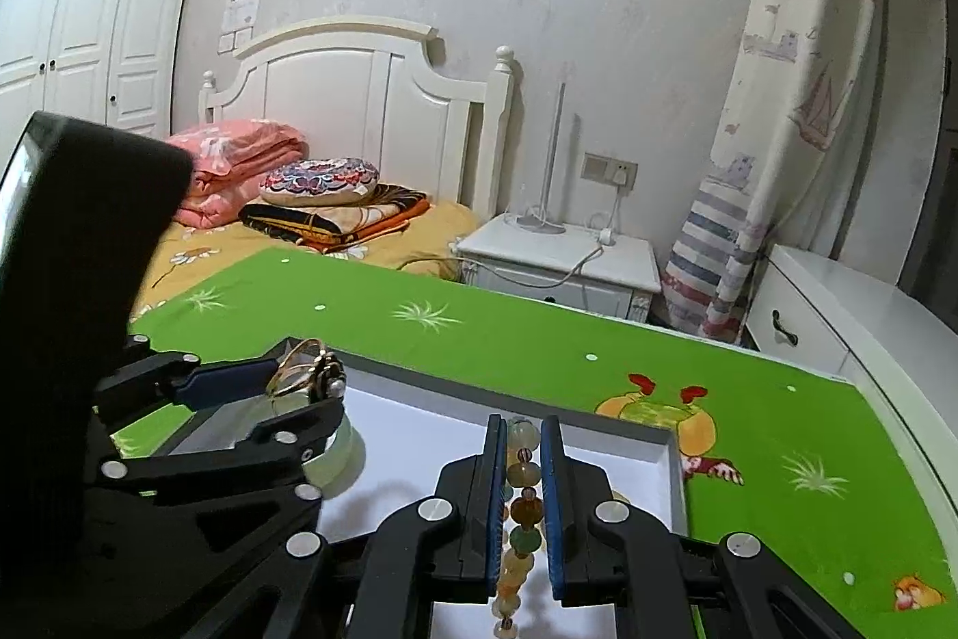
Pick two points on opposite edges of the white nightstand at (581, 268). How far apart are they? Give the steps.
Actual size ≈ 52.4 cm
Opposite edges: (458, 243), (659, 284)
Size in the image = √((659 − 458)² + (284 − 243)²) = 205 px
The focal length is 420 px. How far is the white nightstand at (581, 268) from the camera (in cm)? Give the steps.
Depth = focal length × actual size / size in the image = 420 × 52.4 / 205 = 107.4 cm
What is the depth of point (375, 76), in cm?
123.3
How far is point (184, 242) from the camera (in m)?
0.92
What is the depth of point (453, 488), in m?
0.09
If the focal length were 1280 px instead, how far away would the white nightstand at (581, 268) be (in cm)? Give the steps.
Depth = focal length × actual size / size in the image = 1280 × 52.4 / 205 = 327.2 cm
